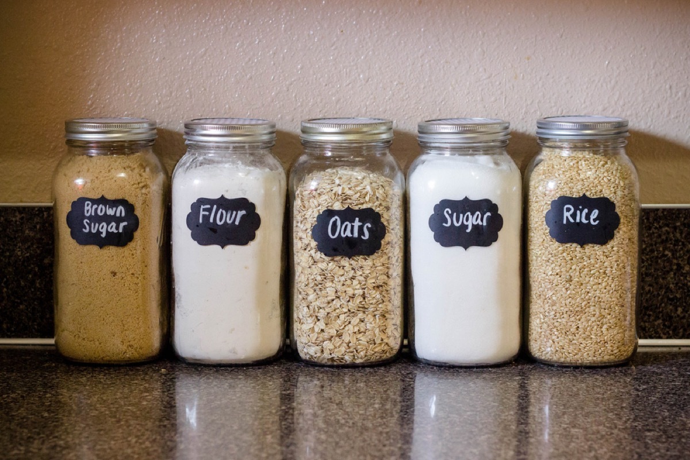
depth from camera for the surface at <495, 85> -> 121.7 centimeters
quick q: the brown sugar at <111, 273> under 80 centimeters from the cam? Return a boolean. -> false
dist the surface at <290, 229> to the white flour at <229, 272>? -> 7.5 centimeters
